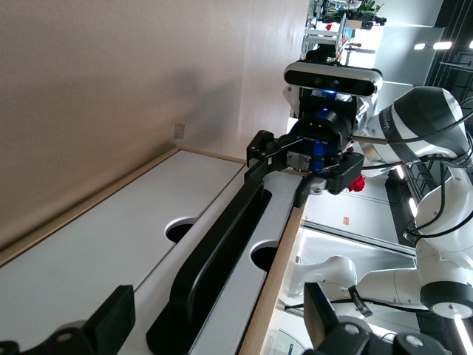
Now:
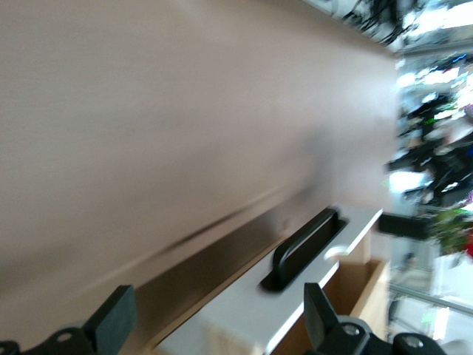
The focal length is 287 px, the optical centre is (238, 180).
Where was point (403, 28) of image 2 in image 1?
out of view
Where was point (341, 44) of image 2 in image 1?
out of view
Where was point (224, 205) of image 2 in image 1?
[71, 70]
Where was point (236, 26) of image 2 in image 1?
out of view
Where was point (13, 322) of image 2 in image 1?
out of view
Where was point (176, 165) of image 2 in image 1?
out of view
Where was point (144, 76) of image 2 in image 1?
out of view
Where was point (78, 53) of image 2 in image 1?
out of view
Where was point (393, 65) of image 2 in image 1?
out of view
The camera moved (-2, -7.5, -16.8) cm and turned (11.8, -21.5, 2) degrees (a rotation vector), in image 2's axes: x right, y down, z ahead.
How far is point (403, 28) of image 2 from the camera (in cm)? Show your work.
In image 1: out of view, so can't triangulate
Depth by eye ≈ 109.9 cm
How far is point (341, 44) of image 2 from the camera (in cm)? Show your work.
In image 1: out of view, so can't triangulate
Depth by eye ≈ 77.3 cm
